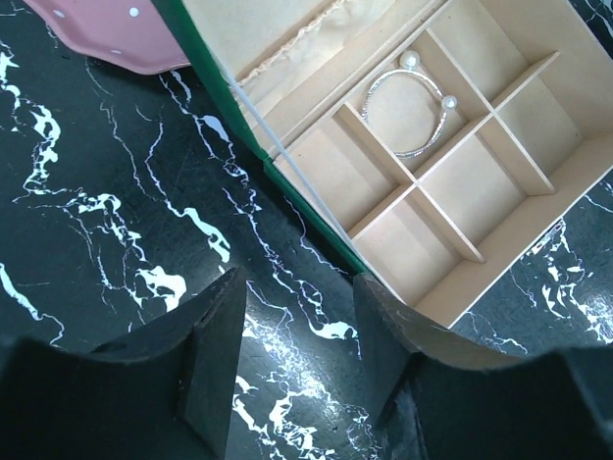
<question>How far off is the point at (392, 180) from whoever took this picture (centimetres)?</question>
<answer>30.8 centimetres</answer>
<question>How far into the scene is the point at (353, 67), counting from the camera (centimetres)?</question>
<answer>24.9 centimetres</answer>
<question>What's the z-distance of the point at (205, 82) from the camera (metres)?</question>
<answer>0.182 metres</answer>
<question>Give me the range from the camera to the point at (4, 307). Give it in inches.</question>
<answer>11.3 inches</answer>
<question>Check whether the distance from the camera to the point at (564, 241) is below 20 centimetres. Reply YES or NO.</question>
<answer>NO</answer>
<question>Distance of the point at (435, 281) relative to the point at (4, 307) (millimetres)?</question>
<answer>340 millimetres</answer>
